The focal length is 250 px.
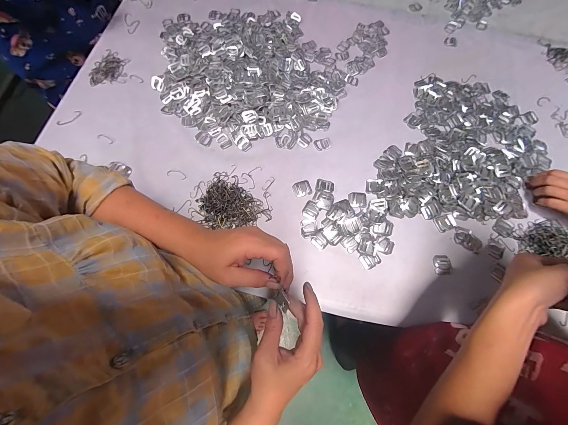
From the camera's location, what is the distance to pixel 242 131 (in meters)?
0.521

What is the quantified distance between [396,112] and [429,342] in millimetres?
460

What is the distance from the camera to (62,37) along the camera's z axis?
0.690m

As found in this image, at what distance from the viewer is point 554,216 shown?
1.632 feet

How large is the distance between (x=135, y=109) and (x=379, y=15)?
647 millimetres

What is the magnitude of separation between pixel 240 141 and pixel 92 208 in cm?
30.1

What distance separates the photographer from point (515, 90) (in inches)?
23.03

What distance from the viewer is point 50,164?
26.8 centimetres

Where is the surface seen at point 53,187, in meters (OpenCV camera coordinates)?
(-0.231, -0.025, 0.253)

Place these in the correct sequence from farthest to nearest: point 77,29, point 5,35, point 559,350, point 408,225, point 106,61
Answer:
1. point 77,29
2. point 5,35
3. point 106,61
4. point 408,225
5. point 559,350

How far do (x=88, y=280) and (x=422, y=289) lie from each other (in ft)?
1.561

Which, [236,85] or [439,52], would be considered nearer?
[236,85]

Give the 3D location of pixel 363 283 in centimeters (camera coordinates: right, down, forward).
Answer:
(14.1, 12.7, 44.7)

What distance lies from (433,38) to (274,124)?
476 mm

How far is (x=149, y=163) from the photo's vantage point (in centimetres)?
50.4

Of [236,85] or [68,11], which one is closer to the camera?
[236,85]

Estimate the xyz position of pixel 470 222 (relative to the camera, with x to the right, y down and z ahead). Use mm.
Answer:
(359, 18, 486)

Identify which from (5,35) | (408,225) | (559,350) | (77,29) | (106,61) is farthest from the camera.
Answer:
(77,29)

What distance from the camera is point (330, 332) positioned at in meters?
1.042

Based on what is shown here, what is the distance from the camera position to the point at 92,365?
180mm

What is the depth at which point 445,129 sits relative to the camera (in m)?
0.547

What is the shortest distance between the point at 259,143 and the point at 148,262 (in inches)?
13.66

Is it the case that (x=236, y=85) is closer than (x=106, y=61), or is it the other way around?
(x=236, y=85)
